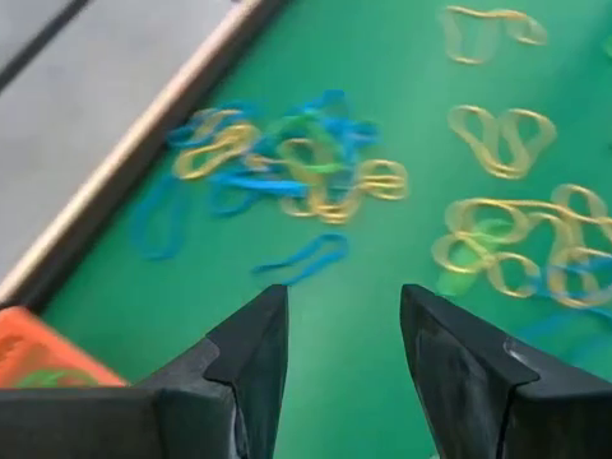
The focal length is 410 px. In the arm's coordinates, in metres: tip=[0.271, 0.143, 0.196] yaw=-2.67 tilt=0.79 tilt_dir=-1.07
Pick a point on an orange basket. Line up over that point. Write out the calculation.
Orange basket: at (17, 355)
Where the gripper would land: (329, 382)
Error right in the image ≈ -0.208 m
Error up in the image ≈ 0.013 m
Image right, in the arm's axes = (cos(yaw), sin(yaw)) = (cos(-2.67), sin(-2.67)) = (-0.891, -0.454)
Image up, in the arm's axes = (-sin(yaw), cos(yaw)) = (0.454, -0.891)
Move = error right · image right + error up · image up = -0.208 · (-0.891, -0.454) + 0.013 · (0.454, -0.891) = (0.191, 0.083) m
Target = tip + move = (0.271, 0.143) + (0.191, 0.083) = (0.462, 0.226) m
Length of the move = √(0.191² + 0.083²) = 0.208 m
Lined up to begin with (within 0.02 m)? 0.208 ≥ 0.02, so no
